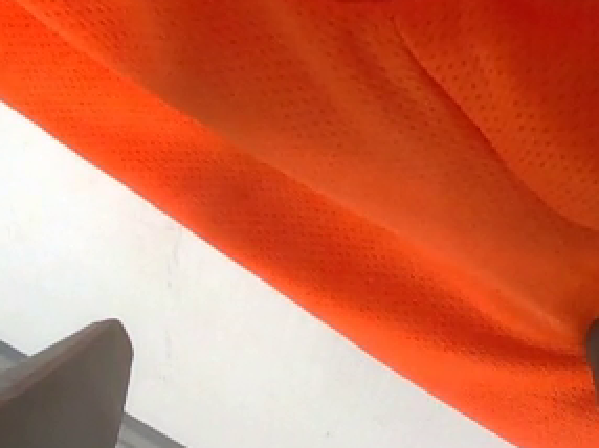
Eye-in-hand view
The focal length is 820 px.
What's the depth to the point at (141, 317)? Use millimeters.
Around 244 mm.
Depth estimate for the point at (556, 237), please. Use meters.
Around 0.129 m.
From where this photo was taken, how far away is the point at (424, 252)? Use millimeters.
Around 151 mm.
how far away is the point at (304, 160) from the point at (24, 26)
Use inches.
Around 2.7 in.
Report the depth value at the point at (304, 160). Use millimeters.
Around 143 mm.
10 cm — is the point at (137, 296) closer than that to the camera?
Nope.
